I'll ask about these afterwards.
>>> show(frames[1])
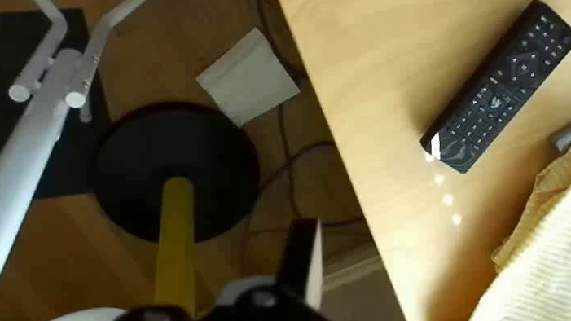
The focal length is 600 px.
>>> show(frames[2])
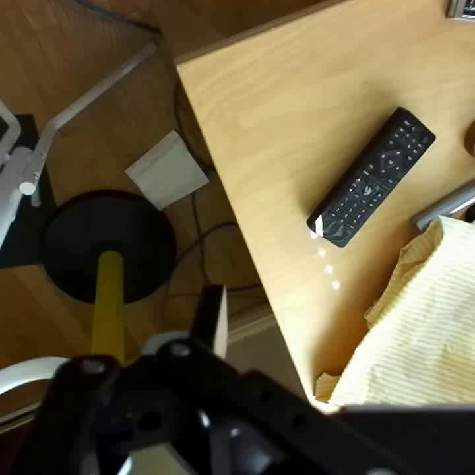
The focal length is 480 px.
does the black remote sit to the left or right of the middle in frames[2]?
right
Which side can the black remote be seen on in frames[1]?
right
